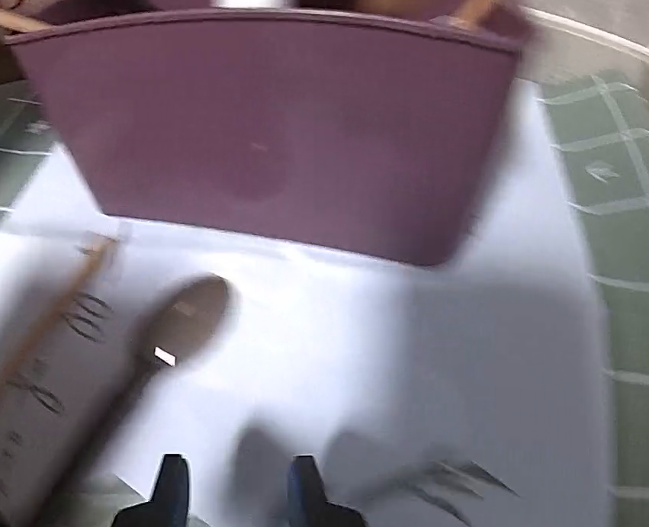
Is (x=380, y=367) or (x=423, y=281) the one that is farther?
(x=423, y=281)

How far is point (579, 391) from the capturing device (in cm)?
16.3

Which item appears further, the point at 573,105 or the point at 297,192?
the point at 573,105

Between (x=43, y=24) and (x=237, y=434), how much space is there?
0.179 m

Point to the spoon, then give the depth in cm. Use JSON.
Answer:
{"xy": [164, 349], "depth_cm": 17.2}

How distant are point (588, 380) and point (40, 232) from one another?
10.31 inches

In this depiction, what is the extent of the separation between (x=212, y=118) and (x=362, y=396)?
11.1 cm

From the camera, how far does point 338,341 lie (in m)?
0.175

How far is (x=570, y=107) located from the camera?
26.9 cm

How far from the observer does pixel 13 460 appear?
141mm

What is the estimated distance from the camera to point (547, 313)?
184mm

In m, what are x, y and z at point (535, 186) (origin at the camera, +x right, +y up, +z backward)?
(0.114, 0.044, -0.232)

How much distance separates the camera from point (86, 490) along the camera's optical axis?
0.449 ft

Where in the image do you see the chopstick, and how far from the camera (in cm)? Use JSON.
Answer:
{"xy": [23, 353], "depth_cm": 16.8}

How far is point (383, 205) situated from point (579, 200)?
0.424 feet

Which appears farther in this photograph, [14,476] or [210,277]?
[210,277]

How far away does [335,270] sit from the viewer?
7.68 inches

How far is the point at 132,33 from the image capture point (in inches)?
5.17

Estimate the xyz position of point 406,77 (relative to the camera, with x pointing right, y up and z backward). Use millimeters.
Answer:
(26, 56, -131)
